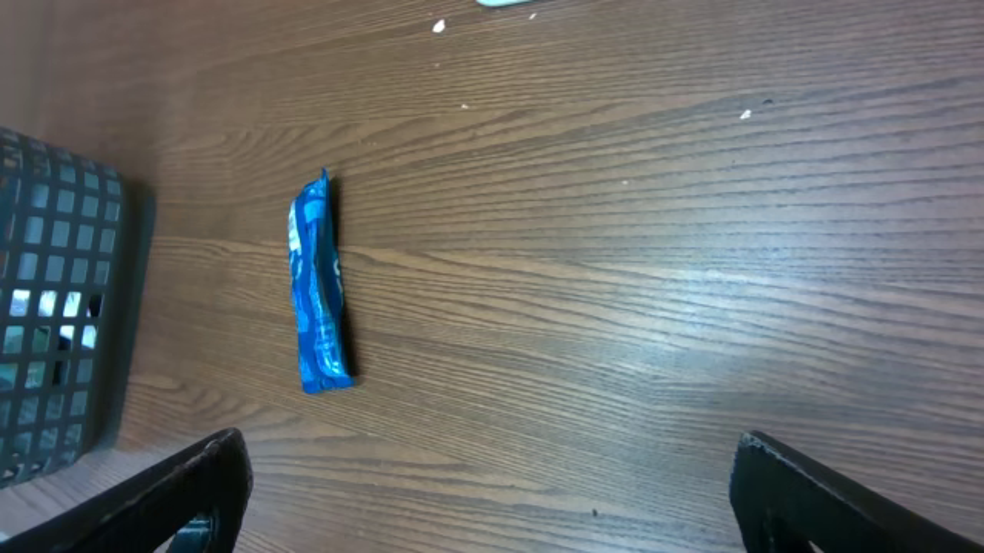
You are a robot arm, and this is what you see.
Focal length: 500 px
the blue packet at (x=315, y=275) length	18 centimeters
